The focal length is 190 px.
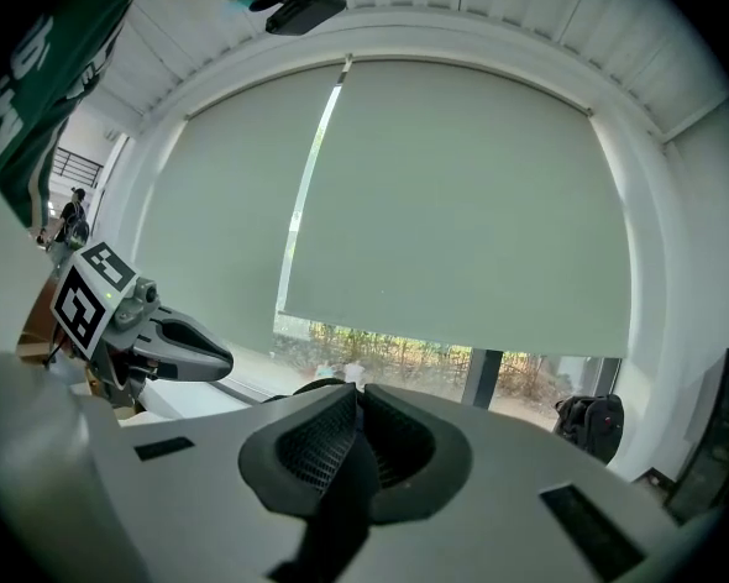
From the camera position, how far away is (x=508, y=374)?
2.274 ft

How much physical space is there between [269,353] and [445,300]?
0.803 meters

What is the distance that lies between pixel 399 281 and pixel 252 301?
0.682 metres

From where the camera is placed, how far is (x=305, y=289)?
768 millimetres

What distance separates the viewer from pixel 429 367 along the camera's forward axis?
0.820 m

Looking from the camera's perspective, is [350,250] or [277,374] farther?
[277,374]

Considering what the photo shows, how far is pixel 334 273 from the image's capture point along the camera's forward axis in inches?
29.64

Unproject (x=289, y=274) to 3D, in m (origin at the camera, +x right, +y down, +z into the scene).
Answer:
(-0.329, -0.073, 0.785)

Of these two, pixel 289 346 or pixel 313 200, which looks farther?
pixel 289 346

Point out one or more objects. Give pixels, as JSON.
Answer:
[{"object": "black strap", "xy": [330, 516]}]

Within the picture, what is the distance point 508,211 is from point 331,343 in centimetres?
102.4

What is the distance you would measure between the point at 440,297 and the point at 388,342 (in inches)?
12.50

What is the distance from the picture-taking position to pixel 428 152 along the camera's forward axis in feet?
2.371

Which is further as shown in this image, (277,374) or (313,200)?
(277,374)

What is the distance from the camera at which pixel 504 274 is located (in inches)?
25.83

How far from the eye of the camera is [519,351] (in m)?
0.626

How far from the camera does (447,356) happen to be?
2.646 feet

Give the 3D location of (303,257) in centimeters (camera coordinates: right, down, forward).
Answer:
(-26.5, -14.7, 77.8)
